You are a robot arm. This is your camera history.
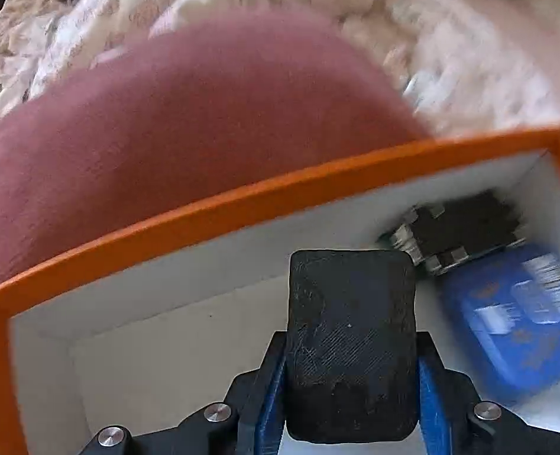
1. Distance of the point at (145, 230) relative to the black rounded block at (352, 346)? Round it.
3 in
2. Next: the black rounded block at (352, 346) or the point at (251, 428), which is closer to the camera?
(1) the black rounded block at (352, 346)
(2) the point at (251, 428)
2
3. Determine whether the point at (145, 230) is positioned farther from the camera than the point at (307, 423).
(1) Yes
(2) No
1
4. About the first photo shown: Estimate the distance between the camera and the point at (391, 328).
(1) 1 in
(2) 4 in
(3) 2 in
2
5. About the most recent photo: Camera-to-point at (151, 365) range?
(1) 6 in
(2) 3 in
1
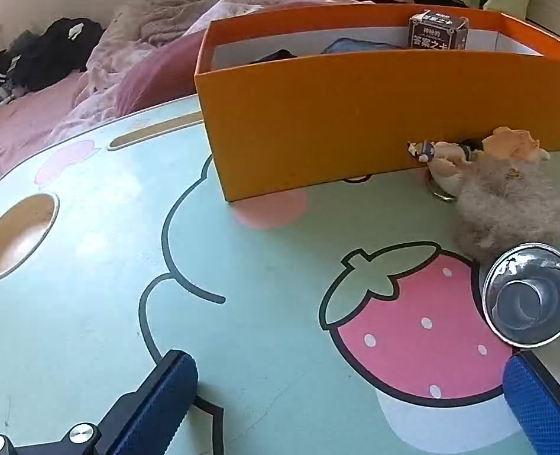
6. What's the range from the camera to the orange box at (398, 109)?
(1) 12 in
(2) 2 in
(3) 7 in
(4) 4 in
3
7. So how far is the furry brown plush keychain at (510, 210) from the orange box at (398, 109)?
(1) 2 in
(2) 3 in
2
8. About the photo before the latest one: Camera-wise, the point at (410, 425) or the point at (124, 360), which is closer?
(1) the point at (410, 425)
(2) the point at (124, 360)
1
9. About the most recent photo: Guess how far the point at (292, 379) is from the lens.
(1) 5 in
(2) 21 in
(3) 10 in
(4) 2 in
1
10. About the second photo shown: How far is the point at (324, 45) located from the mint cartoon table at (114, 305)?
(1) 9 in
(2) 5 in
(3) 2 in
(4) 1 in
1
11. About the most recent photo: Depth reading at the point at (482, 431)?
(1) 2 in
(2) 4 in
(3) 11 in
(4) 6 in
2
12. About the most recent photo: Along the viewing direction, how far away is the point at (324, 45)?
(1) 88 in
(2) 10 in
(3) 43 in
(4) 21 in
2
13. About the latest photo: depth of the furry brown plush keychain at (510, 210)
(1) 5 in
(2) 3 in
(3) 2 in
1
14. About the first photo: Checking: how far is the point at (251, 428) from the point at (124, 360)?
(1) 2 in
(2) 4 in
2
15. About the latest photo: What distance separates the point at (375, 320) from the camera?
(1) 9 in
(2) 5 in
2
